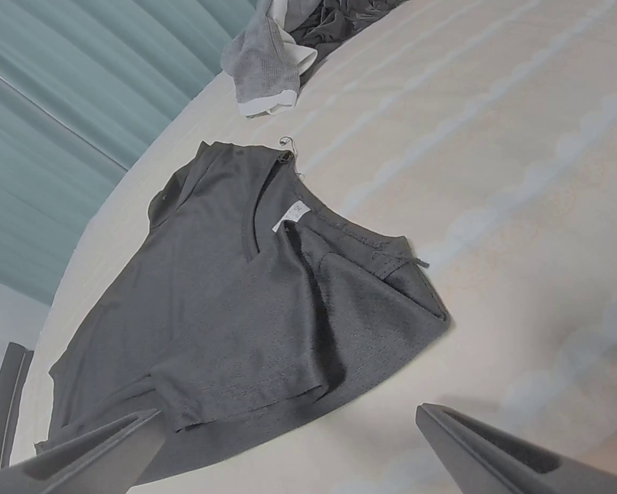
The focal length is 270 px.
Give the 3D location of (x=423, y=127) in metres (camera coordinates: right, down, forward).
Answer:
(0.086, -0.089, 0.193)

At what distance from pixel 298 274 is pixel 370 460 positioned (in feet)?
0.352

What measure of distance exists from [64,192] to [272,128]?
6.237 feet

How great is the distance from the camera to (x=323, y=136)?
26.3cm

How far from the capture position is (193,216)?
329 mm

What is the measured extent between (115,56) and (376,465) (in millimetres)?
1829

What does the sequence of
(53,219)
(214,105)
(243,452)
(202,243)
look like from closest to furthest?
(243,452), (202,243), (214,105), (53,219)

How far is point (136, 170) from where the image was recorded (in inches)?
39.13

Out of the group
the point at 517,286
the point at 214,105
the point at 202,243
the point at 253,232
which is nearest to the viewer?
the point at 517,286

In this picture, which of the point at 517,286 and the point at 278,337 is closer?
the point at 517,286

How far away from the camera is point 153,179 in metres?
0.631

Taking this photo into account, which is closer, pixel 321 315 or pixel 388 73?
pixel 321 315

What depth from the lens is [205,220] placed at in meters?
0.303

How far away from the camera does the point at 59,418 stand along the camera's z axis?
0.297 m

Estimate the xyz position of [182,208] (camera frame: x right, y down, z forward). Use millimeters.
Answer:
(-175, -56, 362)

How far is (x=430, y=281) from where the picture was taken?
0.423 feet

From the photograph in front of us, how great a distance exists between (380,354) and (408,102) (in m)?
0.206

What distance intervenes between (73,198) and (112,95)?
747mm

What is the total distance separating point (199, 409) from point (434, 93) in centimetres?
29.2

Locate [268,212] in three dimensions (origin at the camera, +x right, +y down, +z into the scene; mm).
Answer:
(-35, -30, 241)

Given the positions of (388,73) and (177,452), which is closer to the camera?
(177,452)

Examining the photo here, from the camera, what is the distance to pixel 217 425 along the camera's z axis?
14.0 centimetres

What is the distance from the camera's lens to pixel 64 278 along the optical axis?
970 millimetres
